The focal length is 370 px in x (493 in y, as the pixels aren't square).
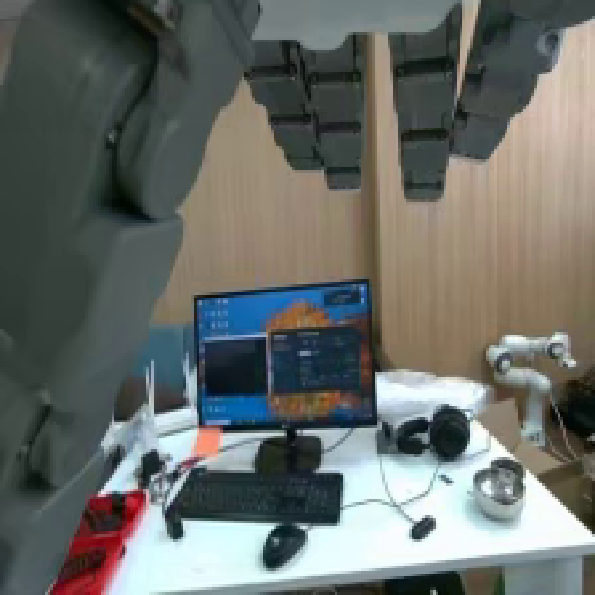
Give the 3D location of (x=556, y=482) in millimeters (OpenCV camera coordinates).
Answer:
(1272, 700, 1800)

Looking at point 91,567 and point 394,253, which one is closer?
point 91,567

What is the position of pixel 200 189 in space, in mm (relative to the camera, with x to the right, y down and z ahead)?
(-759, -602, 2733)

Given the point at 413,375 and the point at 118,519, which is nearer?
the point at 118,519

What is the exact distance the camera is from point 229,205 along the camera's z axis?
2743mm

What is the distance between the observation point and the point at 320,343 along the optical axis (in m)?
1.08

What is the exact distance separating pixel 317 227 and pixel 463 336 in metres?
1.21

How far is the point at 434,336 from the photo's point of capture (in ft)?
8.47

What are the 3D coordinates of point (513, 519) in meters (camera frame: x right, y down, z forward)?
(0.472, 0.374, 0.802)

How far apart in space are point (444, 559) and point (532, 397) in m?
2.17

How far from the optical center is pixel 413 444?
1046 mm

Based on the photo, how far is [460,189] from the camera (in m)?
2.48

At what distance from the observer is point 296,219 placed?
2754mm

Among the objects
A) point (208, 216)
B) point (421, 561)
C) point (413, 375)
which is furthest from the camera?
point (208, 216)

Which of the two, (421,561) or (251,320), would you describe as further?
(251,320)

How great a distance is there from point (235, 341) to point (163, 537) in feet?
1.43

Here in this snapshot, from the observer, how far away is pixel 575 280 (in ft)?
8.78

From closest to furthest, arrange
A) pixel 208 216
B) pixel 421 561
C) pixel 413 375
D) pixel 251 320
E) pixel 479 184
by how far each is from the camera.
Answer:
1. pixel 421 561
2. pixel 251 320
3. pixel 413 375
4. pixel 479 184
5. pixel 208 216

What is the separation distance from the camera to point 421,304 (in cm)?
255.6

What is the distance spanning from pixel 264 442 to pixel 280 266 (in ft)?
5.52

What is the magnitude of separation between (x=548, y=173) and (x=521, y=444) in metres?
1.49

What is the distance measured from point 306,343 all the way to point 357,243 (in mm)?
1785

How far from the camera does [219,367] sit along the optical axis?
112.5cm
